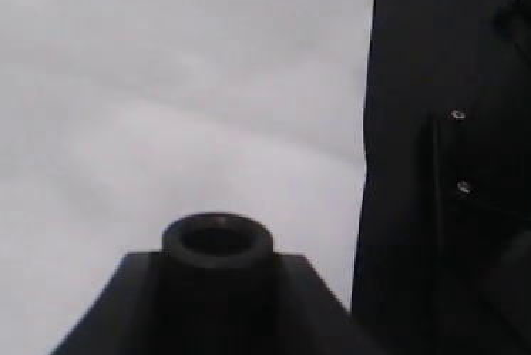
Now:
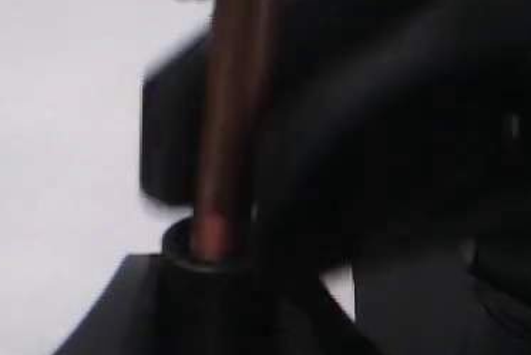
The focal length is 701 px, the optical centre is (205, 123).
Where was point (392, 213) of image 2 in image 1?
moved
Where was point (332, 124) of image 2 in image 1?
moved
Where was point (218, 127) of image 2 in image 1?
moved
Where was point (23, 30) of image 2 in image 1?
out of view
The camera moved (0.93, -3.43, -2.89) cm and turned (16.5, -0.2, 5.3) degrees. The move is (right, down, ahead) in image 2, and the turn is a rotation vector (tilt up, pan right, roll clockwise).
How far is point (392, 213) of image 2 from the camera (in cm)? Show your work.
Match in image 1: it moved, so can't triangulate
Depth ≈ 12.0 cm
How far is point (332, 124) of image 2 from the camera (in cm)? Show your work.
Match in image 1: it moved, so can't triangulate
Depth ≈ 10.6 cm
